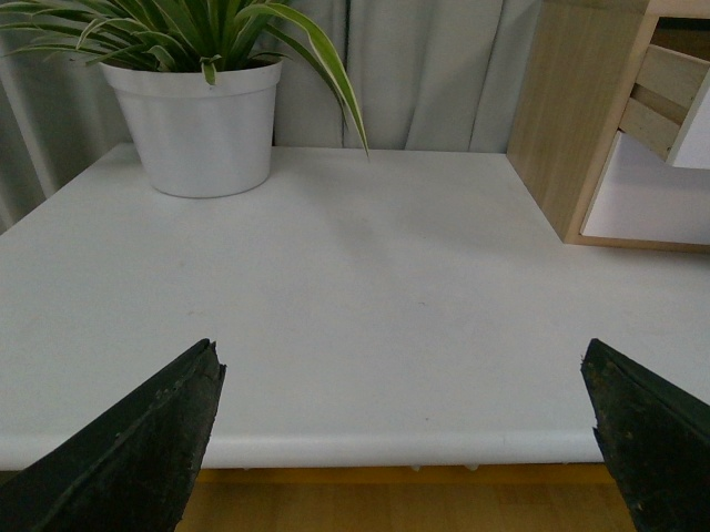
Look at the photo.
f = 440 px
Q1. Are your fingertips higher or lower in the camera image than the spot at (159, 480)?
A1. Higher

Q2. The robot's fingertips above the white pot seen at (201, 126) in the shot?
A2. No

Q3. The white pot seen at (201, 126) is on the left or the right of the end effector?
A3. Left

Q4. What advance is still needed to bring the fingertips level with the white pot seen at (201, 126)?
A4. 364 mm

